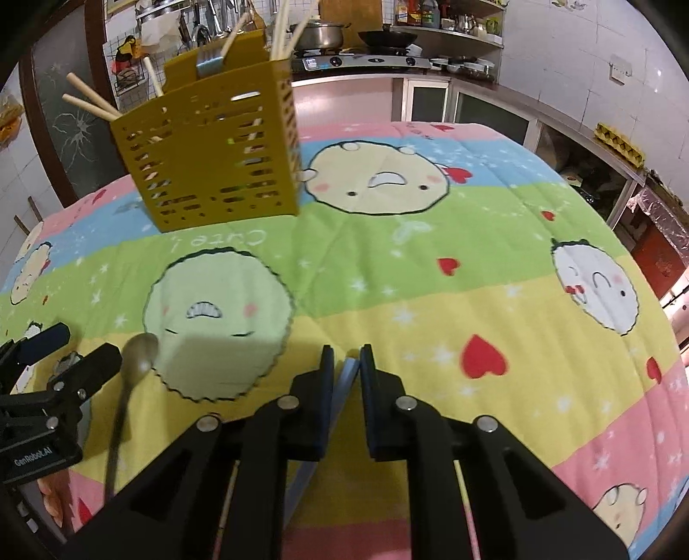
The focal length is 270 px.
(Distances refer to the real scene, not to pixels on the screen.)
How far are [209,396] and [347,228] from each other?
0.479ft

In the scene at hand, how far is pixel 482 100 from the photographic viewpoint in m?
0.957

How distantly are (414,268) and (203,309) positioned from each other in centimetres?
13.8

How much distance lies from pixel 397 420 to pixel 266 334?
0.311ft

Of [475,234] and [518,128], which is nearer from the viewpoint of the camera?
[475,234]

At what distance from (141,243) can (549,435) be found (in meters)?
0.352

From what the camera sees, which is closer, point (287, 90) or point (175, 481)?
point (175, 481)

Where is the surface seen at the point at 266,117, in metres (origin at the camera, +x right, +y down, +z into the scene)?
(-0.055, -0.114, 0.153)

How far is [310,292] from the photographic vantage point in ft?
0.528

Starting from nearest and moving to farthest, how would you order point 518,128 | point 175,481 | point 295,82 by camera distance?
point 175,481 → point 295,82 → point 518,128

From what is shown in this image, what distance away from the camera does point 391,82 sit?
100.1cm

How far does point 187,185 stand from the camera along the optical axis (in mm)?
186

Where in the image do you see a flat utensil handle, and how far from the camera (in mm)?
[345, 379], 119 mm

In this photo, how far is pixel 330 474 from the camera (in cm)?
9.6

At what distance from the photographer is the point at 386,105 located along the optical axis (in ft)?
3.590

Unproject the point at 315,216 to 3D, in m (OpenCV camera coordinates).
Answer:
(-0.024, -0.053, 0.207)

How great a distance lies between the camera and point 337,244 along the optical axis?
18.3 centimetres

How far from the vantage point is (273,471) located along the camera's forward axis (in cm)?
4.8
